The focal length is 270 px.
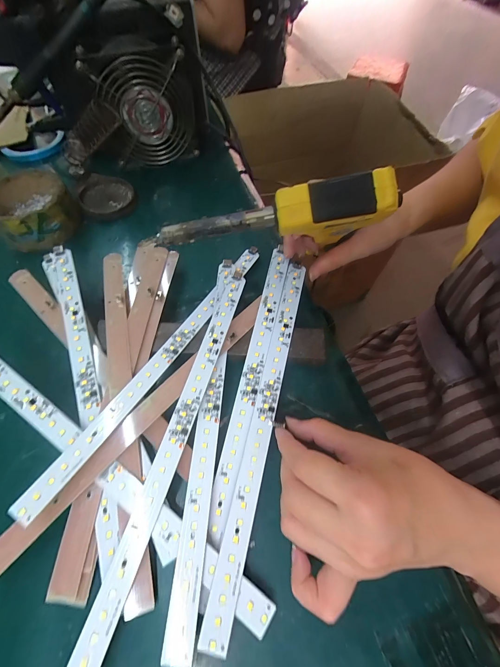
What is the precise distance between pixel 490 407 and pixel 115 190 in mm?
475

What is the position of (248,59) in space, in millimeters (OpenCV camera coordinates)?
(-3, -652, 651)

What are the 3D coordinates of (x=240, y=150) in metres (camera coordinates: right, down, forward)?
(-0.015, -0.280, 0.417)

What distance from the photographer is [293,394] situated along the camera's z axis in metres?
0.24

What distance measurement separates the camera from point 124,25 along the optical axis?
0.28 m

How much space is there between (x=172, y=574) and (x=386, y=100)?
1236mm

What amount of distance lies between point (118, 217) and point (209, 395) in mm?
261

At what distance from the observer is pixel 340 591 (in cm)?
15.1

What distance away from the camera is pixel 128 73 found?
29.0 centimetres

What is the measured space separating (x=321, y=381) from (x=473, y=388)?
0.477 feet

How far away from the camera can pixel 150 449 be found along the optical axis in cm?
20.7

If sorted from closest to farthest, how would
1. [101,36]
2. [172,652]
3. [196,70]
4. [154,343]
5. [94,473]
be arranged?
[172,652]
[94,473]
[154,343]
[101,36]
[196,70]

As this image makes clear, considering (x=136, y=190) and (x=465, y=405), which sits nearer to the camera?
(x=465, y=405)

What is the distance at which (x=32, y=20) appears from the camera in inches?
10.76

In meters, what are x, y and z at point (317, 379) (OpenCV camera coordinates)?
(0.060, 0.041, 0.245)

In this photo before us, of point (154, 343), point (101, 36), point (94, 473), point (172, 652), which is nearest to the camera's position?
point (172, 652)

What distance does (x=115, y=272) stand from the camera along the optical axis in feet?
0.89

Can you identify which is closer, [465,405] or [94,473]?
[94,473]

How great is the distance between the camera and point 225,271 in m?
0.28

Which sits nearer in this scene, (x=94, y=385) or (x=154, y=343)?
(x=94, y=385)

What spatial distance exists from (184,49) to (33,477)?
1.412 feet

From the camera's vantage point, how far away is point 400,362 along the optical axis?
0.32 m
